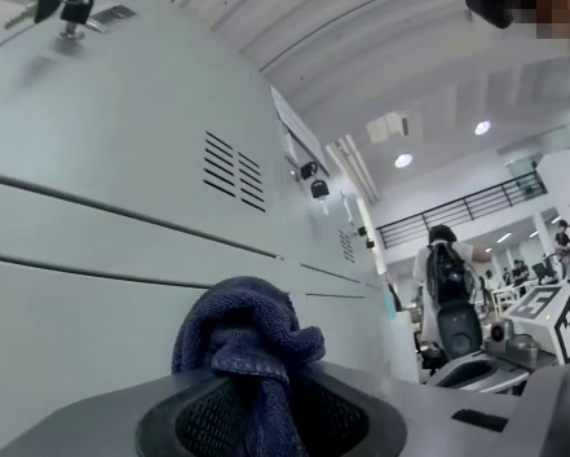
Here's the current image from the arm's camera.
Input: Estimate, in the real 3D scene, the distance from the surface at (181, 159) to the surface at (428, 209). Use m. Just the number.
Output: 6.74
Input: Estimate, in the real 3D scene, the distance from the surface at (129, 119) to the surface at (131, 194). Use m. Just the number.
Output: 0.06
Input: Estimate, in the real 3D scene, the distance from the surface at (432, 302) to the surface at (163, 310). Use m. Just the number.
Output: 1.77
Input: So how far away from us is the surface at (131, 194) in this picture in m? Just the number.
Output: 0.08
